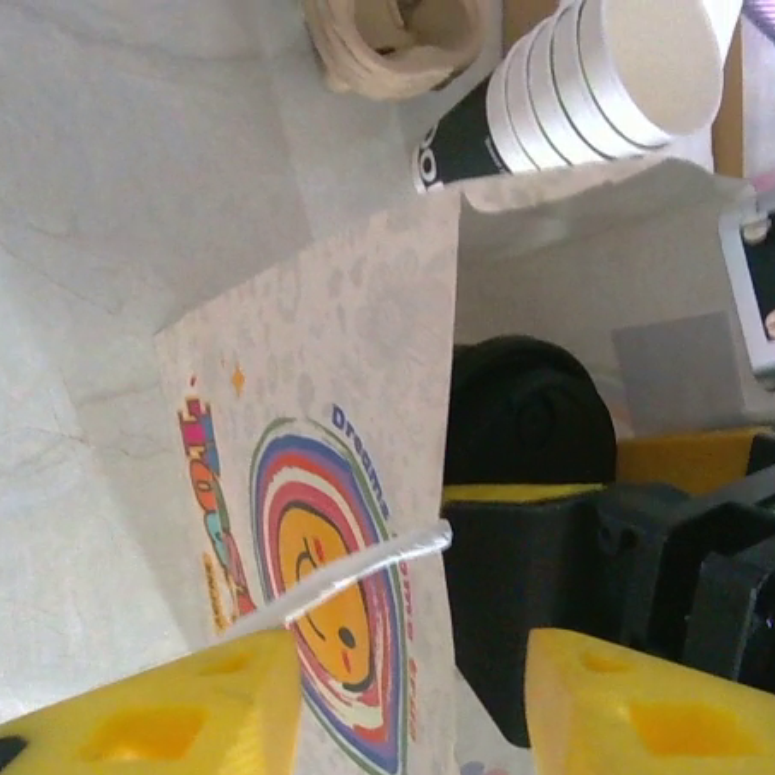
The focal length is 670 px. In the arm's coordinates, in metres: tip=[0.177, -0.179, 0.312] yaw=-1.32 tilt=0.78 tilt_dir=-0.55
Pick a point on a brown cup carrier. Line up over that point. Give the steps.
Brown cup carrier: at (423, 29)
Going straight down, the gripper lands at: (69, 514)
Offset right in the picture ~ 0.184 m
Offset up in the picture ~ 0.289 m
Picture right, in the arm's axes = (cos(yaw), sin(yaw)) = (cos(-1.32), sin(-1.32)) = (0.248, -0.969)
Picture up, in the arm's axes = (-sin(yaw), cos(yaw)) = (0.969, 0.248)
Move = offset right * picture right + offset up * picture up = 0.184 * (0.248, -0.969) + 0.289 * (0.969, 0.248) = (0.326, -0.107) m
New position = tip + move = (0.177, -0.179) + (0.326, -0.107) = (0.503, -0.286) m
Distance to move = sqrt(0.326**2 + (-0.107)**2) = 0.343 m
Lined up to begin with (within 0.02 m)? 0.343 >= 0.02, so no
